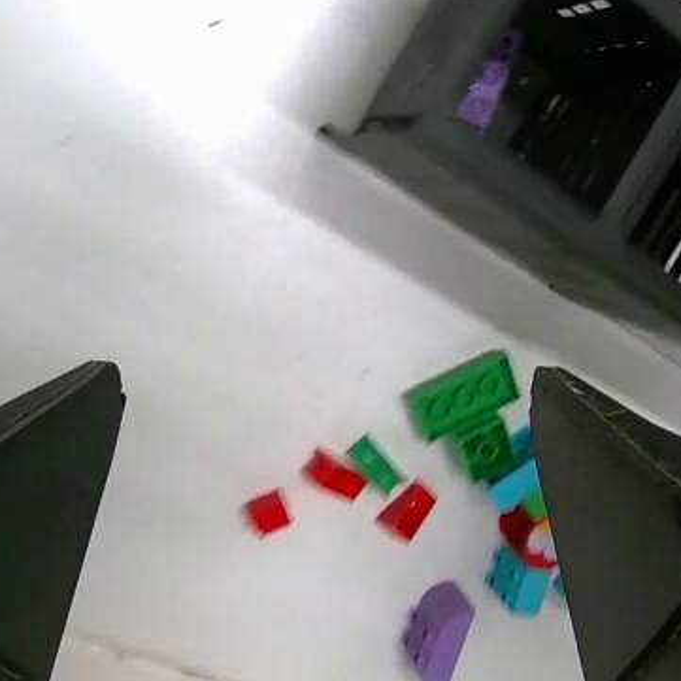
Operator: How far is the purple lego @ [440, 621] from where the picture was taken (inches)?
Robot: I'd say 17.5 in.
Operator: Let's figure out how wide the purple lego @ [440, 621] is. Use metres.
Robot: Roughly 0.034 m.
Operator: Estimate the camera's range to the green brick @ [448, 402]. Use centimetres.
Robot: Maybe 43.2 cm.
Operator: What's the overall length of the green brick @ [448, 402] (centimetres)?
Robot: 6.7 cm, roughly.
